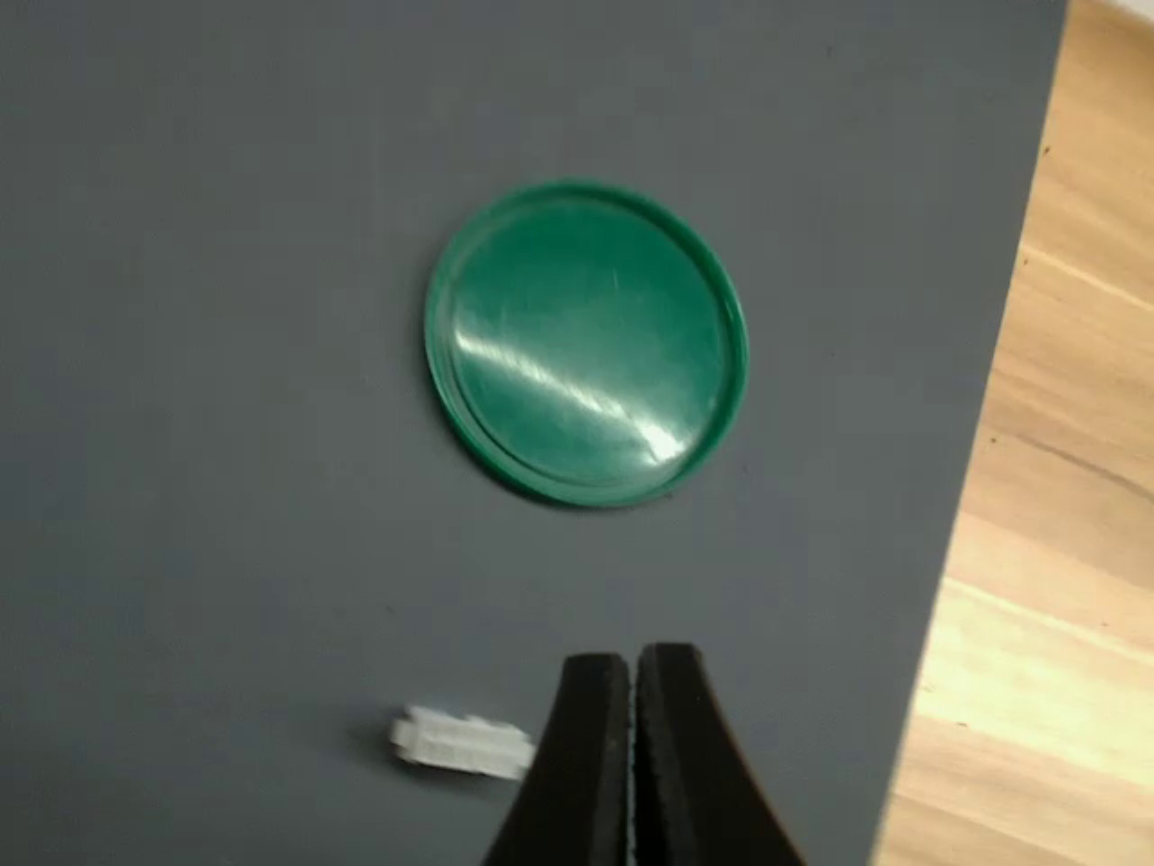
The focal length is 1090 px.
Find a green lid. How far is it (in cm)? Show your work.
Location: (588, 343)
Opposite edges: (424, 346), (747, 346)
Size in the image = 747 - 424 = 323 px
Real size ≈ 8.7 cm
Depth = focal length · real size / size in the image = 1090 · 8.7 / 323 = 29.4 cm
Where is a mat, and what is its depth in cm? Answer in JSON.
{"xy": [217, 361], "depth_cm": 26.1}
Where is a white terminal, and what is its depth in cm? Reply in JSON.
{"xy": [460, 744], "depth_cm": 24.0}
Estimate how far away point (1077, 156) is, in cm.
34.9
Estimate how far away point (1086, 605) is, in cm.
31.4
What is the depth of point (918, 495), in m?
0.303
